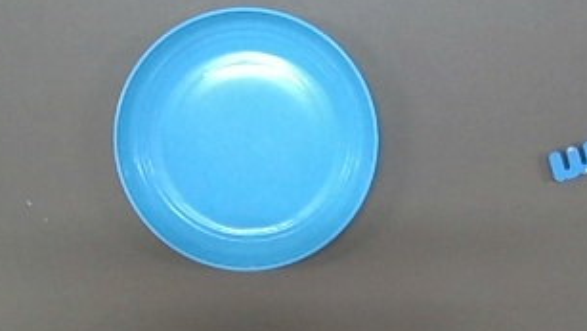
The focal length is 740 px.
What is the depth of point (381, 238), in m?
0.585
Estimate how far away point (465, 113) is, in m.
0.575
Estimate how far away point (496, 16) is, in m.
0.567
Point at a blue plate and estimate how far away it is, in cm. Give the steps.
Pixel: (243, 138)
Edge pixels: (113, 139), (379, 139)
Apparent span = 379 − 113 = 266 px
Real span ≈ 19.9 cm
Distance from the camera = focal length × real span / apparent span = 740 × 19.9 / 266 = 55.4 cm
